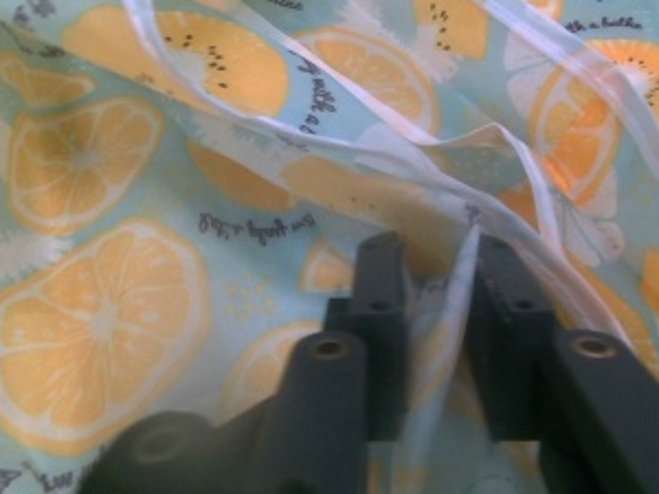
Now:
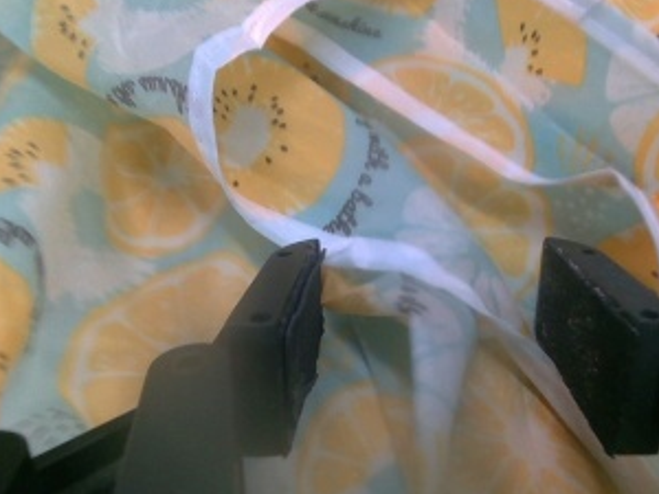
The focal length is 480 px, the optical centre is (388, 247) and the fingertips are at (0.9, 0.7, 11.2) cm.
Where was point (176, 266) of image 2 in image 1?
[92, 238]
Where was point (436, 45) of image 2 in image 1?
[353, 20]
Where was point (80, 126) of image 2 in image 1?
out of view
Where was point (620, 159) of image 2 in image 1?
[516, 124]
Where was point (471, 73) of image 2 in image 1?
[385, 48]
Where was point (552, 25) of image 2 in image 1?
[458, 4]
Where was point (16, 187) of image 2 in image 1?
out of view
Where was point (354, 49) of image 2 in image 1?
[276, 20]
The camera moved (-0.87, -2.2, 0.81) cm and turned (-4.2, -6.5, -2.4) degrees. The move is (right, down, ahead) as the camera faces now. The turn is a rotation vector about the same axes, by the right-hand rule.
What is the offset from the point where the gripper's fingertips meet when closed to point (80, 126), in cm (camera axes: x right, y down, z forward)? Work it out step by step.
Same point in image 1: out of view, so can't triangulate
Estimated depth ≈ 12.2 cm
Right of the camera = (x − centre x) × depth / focal length = (80 − 388) × 12.2 / 480 = -7.8 cm
Down from the camera = (y − centre y) × depth / focal length = (126 − 247) × 12.2 / 480 = -3.1 cm
From the fingertips = (right, down, depth) − fingertips = (-7.8, -3.1, 12.2) − (0.9, 0.7, 11.2) = (-8.7, -3.8, 1.0) cm
Is that point where the fingertips would close? no
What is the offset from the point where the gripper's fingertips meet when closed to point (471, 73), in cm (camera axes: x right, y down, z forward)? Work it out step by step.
Same point in image 1: (385, 48)
Lens distortion: small
Without the rotation = (385, 48) rotated by (4.2, 6.5, 2.4) degrees = (450, 5)
Disparity in y = 5 − 73 = -68 px
Pixels from centre = 5 − 247 = -242 px
Depth = (focal length × move down − pixels from centre × move ahead) / disparity = (480 × (-2.2) − (-242) × 0.81) / (-68) = (-1056 − (-196.02)) / (-68) = -859.98 / (-68) = 12.6 cm
Right of the camera = (x − centre x) × depth / focal length = (471 − 388) × 12.6 / 480 = 2.2 cm
Down from the camera = (y − centre y) × depth / focal length = (73 − 247) × 12.6 / 480 = -4.6 cm
From the fingertips = (right, down, depth) − fingertips = (2.2, -4.6, 12.6) − (0.9, 0.7, 11.2) = (1.3, -5.3, 1.4) cm
Is that point where the fingertips would close? no
